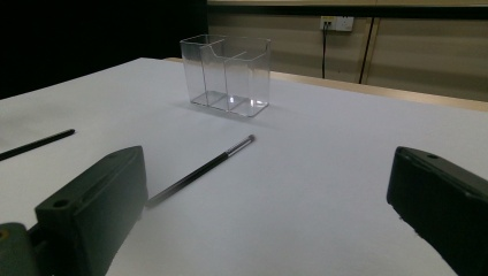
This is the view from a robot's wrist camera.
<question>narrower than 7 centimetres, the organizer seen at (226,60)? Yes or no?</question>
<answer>No</answer>
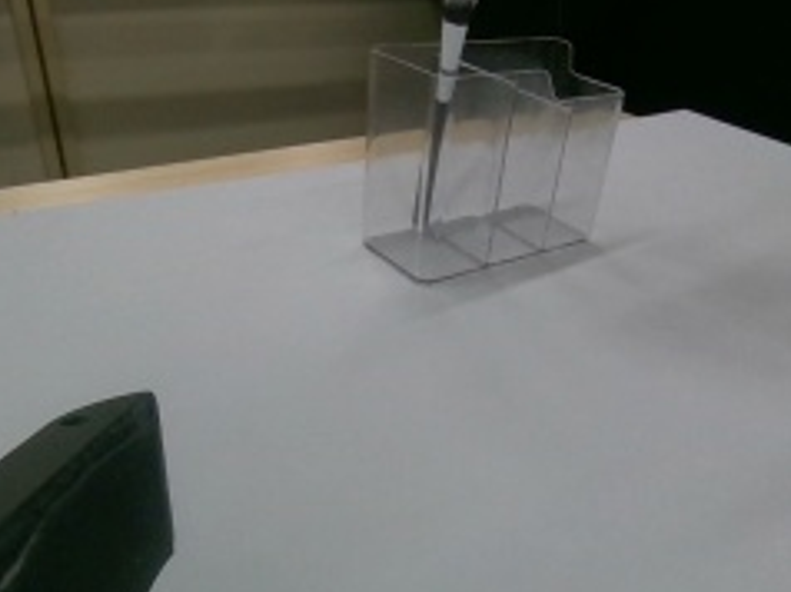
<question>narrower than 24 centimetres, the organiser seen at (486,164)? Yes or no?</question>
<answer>Yes</answer>
